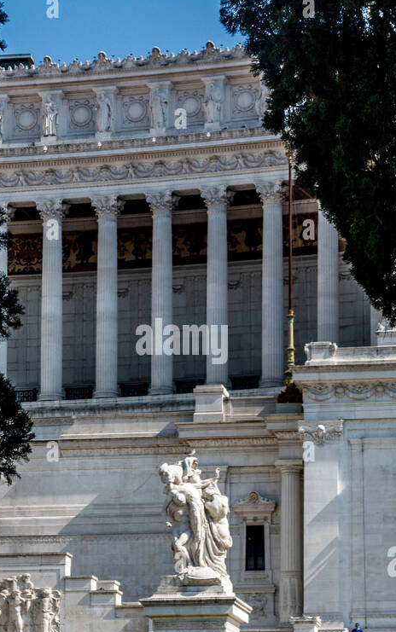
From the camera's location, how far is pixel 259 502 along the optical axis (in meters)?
60.5

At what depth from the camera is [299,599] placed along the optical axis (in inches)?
2301

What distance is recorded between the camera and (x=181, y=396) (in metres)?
68.2

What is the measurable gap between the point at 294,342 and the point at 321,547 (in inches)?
776

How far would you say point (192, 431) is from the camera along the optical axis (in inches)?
2446

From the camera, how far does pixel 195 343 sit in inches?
3015

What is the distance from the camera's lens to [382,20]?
25493 millimetres

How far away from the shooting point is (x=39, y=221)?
79.0 metres

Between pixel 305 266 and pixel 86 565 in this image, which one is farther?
pixel 305 266

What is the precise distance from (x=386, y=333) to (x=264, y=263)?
12.2 metres

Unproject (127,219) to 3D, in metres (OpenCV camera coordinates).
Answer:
(-3.04, -4.15, 80.05)

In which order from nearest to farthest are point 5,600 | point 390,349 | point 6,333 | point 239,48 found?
point 6,333, point 5,600, point 390,349, point 239,48

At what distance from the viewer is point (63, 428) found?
65.9m

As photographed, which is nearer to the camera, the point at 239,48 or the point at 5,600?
the point at 5,600

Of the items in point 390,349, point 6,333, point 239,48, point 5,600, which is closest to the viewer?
point 6,333

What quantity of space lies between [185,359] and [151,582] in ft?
64.2

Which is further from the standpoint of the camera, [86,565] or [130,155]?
[130,155]

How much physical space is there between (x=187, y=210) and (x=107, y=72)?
6880mm

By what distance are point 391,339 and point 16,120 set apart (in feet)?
77.4

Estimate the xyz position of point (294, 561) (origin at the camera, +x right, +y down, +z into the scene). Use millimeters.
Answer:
(3107, 7878, 59195)

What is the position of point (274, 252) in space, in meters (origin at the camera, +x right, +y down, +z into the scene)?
(2.99, -2.50, 72.72)

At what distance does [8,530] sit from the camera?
2461 inches

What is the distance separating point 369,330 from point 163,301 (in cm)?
827
